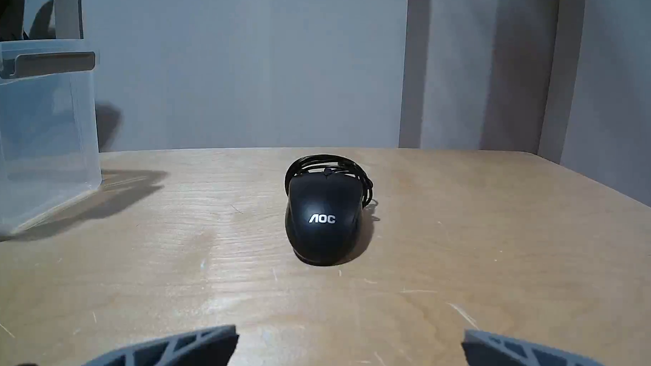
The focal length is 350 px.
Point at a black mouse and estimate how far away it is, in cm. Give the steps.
Pixel: (327, 187)
Edge pixels: (286, 210), (362, 210)
Size in pixels = 362 − 286 = 76 px
Physical size ≈ 5.4 cm
Distance = focal length × physical size / size in pixels = 350 × 5.4 / 76 = 24.9 cm
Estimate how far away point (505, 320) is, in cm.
18.3
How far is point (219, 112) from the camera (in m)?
1.416
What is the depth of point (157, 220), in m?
0.297
